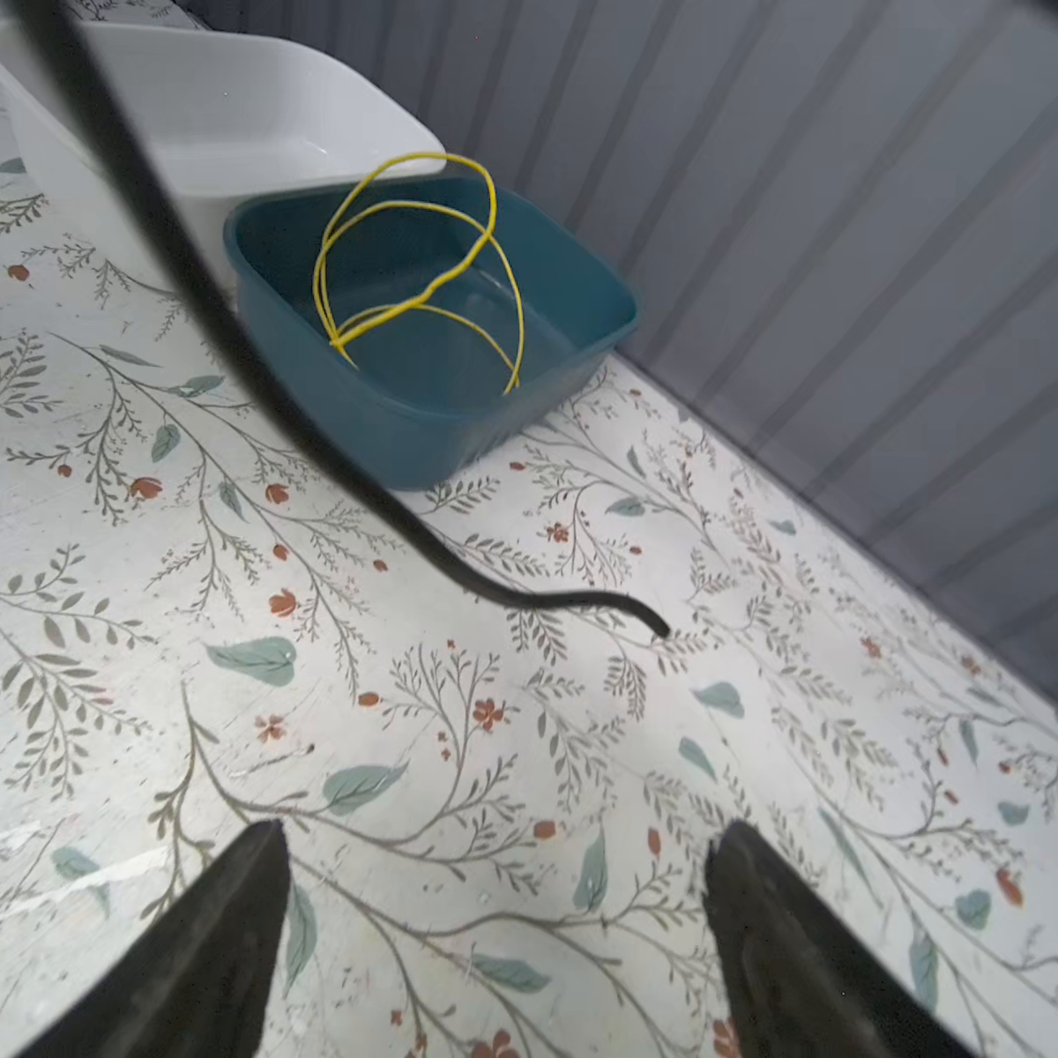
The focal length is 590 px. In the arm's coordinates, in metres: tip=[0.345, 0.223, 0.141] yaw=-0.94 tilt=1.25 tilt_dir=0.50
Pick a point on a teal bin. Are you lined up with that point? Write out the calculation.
Teal bin: at (418, 413)
Where the gripper would land, going straight down: (333, 982)
Offset right in the picture ≈ -0.012 m (measured parallel to the ground, though from here the point appears right of the landing spot)
Offset up in the picture ≈ 0.173 m
Picture right, in the arm's axes = (cos(yaw), sin(yaw)) = (cos(-0.94), sin(-0.94)) = (0.590, -0.808)
Picture up, in the arm's axes = (-sin(yaw), cos(yaw)) = (0.808, 0.590)
Move = offset right * picture right + offset up * picture up = -0.012 * (0.590, -0.808) + 0.173 * (0.808, 0.590) = (0.133, 0.112) m
Target = tip + move = (0.345, 0.223) + (0.133, 0.112) = (0.478, 0.335) m
Length of the move = sqrt(0.133^2 + 0.112^2) = 0.174 m
Lined up (within 0.02 m)? 0.174 >= 0.02, so no
